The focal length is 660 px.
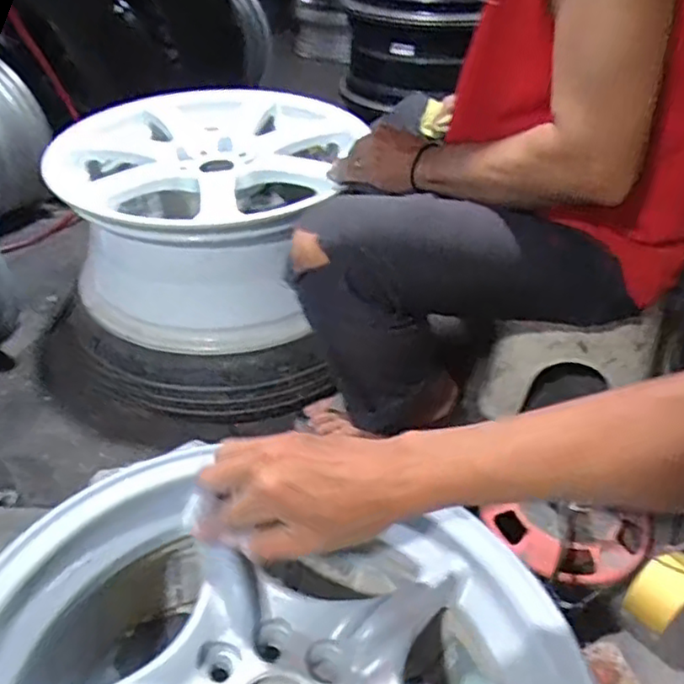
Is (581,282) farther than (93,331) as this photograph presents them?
No

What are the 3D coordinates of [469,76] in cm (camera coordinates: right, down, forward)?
(15.5, -32.3, 79.8)

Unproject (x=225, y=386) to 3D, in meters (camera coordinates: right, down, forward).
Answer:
(-0.171, 0.065, 0.965)

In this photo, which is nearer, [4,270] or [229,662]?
[229,662]

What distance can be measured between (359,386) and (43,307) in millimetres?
699

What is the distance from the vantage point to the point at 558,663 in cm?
44.5

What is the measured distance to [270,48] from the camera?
1871 millimetres

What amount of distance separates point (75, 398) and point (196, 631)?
736mm

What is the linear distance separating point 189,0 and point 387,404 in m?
1.169

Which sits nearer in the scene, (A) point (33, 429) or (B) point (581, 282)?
(B) point (581, 282)

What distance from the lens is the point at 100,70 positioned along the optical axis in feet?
4.450

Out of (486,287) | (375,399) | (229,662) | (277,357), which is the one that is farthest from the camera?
(277,357)

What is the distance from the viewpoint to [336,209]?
66.0 centimetres

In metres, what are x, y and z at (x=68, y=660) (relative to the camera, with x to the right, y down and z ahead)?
(-0.235, 0.275, 0.566)

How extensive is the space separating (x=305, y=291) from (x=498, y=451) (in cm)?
33.7

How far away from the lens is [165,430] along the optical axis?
1005mm

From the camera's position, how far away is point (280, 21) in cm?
219.9

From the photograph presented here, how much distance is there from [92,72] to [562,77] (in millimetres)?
1065

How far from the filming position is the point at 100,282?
98.9 centimetres

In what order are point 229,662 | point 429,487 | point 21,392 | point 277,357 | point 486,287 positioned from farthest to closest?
point 21,392
point 277,357
point 486,287
point 229,662
point 429,487

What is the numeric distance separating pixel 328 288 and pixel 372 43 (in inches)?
35.39

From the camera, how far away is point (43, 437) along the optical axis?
1004 mm

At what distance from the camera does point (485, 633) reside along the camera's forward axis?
491mm
